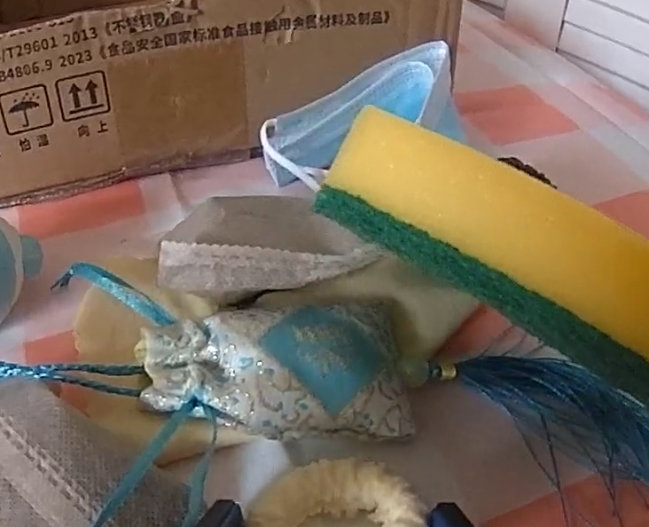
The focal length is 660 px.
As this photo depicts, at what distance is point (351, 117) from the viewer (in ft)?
0.864

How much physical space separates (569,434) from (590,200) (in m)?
0.134

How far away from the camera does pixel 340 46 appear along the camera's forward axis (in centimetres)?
27.2

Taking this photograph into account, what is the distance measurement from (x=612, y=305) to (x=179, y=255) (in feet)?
0.376

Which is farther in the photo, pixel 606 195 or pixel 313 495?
pixel 606 195

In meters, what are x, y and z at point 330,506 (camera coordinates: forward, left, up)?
(0.153, -0.001, -0.059)

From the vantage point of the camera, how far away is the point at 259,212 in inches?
8.16

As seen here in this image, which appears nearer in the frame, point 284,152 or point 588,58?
point 284,152

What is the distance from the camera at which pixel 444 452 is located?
17.9cm

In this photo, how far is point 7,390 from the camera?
0.159 m

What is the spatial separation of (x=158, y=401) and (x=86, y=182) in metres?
0.141

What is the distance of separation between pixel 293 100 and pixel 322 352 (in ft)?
0.472

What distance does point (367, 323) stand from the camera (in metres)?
0.187

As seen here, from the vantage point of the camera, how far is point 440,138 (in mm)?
155

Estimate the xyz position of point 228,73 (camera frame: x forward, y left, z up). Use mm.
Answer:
(264, 39, 79)

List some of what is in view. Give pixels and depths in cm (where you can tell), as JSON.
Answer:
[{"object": "sponge", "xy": [523, 226], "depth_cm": 14.5}, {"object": "blue face mask", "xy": [390, 102]}, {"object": "sachet", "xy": [310, 377], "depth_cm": 16.8}]

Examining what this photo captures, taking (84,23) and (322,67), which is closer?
(84,23)

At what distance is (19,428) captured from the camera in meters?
0.150
